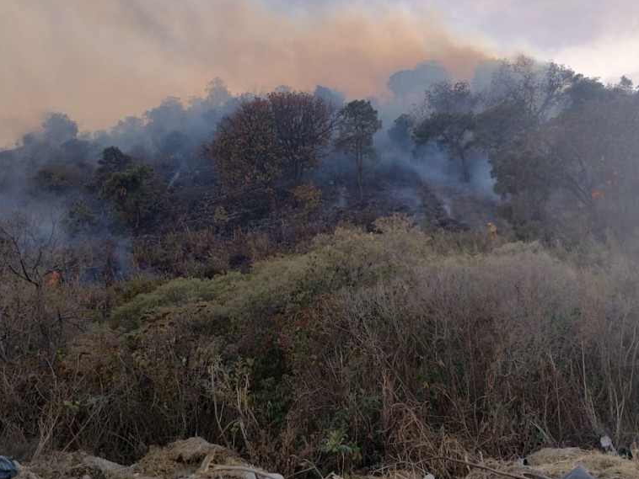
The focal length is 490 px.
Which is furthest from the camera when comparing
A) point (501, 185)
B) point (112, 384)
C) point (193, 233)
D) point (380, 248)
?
point (193, 233)

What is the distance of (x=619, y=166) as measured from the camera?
11.6 meters

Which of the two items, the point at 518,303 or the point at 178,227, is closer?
the point at 518,303

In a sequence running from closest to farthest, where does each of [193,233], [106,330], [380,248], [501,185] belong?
[106,330], [380,248], [501,185], [193,233]

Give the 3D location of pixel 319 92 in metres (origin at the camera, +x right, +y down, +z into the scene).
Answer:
(-0.02, -9.14, 30.40)

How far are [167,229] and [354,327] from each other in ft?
47.1

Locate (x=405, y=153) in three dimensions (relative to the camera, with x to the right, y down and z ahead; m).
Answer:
(4.25, -4.27, 24.36)

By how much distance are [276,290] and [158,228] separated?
13.1 meters

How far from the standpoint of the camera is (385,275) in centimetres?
659

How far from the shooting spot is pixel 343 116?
20.5 m

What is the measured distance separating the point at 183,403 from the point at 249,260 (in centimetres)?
887

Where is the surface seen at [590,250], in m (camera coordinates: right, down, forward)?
(5.09, 0.20, 9.21)

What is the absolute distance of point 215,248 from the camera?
49.1 feet

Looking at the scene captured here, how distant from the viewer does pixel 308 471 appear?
395 cm

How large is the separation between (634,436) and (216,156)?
17324 millimetres

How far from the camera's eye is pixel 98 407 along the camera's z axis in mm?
4724

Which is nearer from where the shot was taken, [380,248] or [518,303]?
[518,303]

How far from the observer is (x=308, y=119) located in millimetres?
19661

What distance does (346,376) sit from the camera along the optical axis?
4.76m

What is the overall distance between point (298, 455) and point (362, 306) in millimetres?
1779

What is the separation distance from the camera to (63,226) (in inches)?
617

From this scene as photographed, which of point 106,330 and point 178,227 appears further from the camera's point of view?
point 178,227

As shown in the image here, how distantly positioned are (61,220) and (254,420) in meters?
13.9
